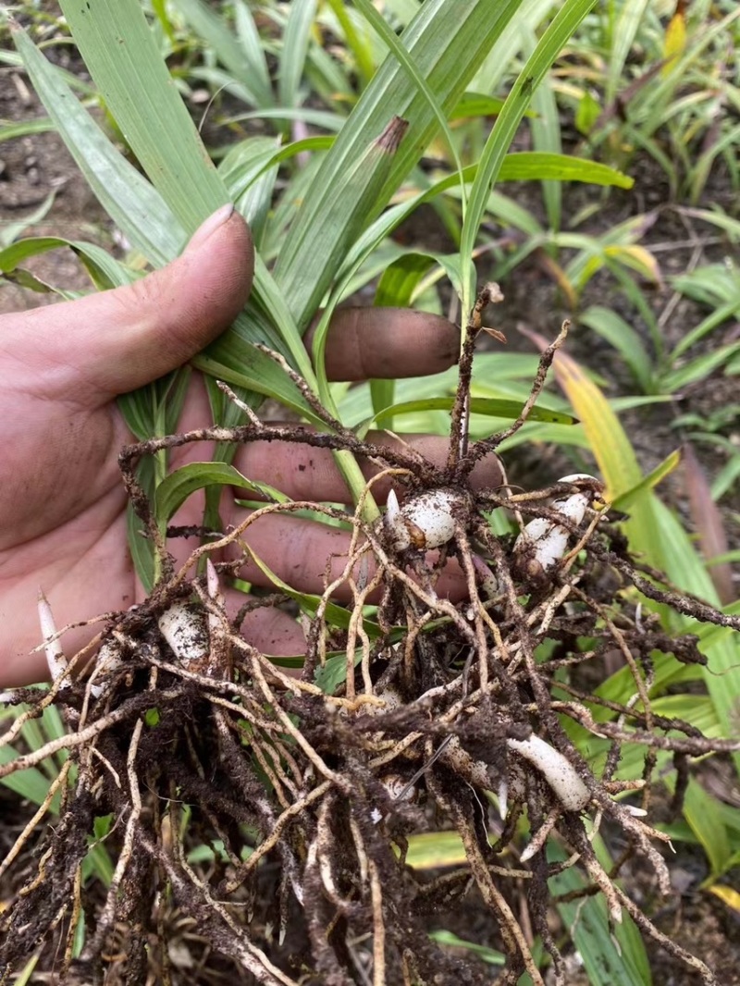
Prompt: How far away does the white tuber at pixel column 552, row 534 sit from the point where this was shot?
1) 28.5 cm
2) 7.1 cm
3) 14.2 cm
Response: 1

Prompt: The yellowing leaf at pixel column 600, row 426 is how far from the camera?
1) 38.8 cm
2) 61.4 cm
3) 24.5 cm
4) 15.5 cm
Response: 1

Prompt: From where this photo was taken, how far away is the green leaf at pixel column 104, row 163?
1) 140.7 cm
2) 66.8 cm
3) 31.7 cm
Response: 3

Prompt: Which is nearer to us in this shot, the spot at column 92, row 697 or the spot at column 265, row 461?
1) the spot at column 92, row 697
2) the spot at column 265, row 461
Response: 1

